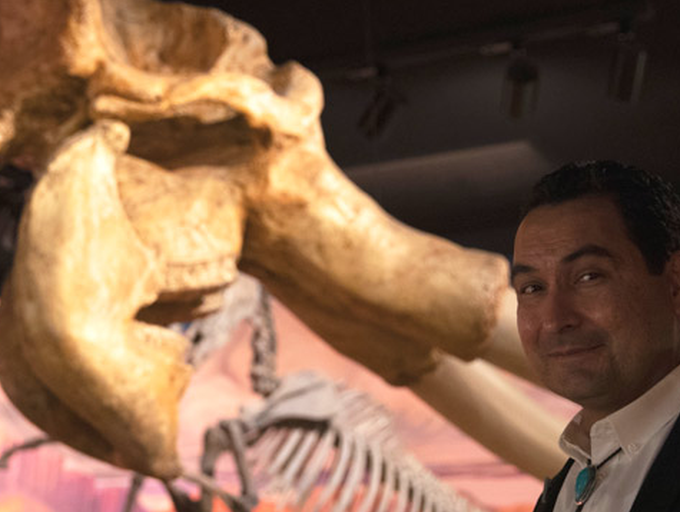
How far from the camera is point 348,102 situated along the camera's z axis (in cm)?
394

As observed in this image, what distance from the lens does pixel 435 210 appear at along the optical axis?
444cm

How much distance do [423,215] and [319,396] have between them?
816 mm

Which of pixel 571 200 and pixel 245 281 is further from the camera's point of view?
pixel 245 281

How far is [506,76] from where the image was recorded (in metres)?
3.52

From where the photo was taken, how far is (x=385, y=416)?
4.64 m

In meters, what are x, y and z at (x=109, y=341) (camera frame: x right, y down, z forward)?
(-0.36, 0.13, 1.87)

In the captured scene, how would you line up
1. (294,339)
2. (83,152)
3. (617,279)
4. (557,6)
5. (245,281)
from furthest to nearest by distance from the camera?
(294,339), (245,281), (557,6), (83,152), (617,279)

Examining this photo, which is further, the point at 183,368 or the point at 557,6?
the point at 557,6

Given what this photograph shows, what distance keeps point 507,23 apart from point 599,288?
94.9 inches

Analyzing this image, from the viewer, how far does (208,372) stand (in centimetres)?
674

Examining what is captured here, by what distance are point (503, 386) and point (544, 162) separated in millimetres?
1686

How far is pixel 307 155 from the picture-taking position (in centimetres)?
224

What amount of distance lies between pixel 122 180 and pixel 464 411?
3.13ft

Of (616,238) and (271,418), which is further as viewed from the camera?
(271,418)

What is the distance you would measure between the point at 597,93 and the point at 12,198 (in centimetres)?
206

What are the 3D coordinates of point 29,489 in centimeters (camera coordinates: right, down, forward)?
(-168, 126, 637)

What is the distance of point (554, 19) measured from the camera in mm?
3319

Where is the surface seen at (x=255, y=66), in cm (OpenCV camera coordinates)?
(-16, -36, 229)

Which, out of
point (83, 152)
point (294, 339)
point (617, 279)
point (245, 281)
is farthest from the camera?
point (294, 339)

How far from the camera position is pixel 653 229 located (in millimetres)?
1076

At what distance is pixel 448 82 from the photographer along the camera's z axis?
3.71 m

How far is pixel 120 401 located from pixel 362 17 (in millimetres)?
1728
